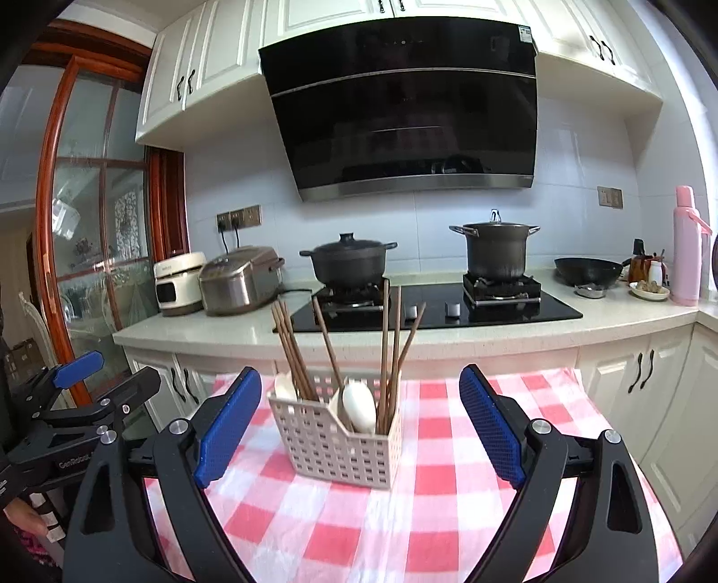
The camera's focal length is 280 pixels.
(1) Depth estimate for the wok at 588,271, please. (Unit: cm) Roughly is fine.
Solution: Roughly 74 cm
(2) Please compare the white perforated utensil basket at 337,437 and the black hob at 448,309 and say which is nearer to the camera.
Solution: The white perforated utensil basket
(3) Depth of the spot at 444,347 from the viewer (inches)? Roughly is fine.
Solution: Roughly 21 in
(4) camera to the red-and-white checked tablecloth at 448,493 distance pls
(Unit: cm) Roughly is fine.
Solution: Roughly 28 cm
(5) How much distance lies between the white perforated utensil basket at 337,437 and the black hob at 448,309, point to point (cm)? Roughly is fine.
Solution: Roughly 43 cm
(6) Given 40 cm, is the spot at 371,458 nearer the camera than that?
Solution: Yep
